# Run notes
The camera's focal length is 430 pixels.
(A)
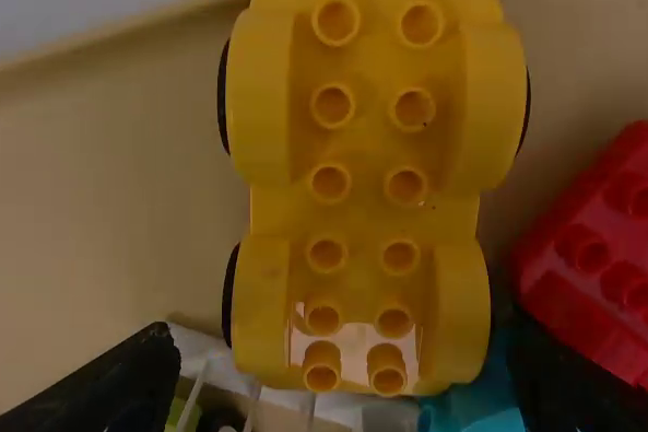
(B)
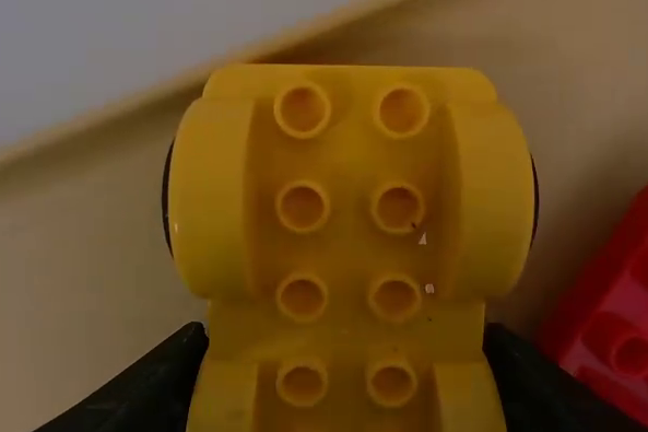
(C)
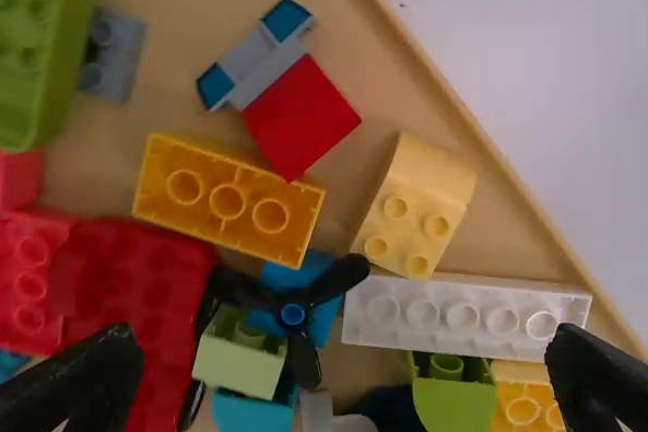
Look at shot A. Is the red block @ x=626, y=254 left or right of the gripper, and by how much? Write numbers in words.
Right by seven centimetres
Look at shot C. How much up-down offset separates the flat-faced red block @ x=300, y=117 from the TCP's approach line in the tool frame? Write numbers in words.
Up by three centimetres
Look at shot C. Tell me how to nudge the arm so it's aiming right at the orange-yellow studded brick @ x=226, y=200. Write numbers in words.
Left by four centimetres, up by zero centimetres
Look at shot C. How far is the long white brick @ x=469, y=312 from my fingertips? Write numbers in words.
Nine centimetres
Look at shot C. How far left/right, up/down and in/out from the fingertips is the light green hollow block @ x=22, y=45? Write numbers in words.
Left by eleven centimetres, up by five centimetres, forward by eight centimetres
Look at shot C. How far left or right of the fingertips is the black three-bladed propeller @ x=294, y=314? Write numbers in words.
Left by two centimetres
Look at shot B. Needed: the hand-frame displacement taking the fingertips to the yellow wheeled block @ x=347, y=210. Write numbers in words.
Right by zero centimetres, up by four centimetres, back by zero centimetres
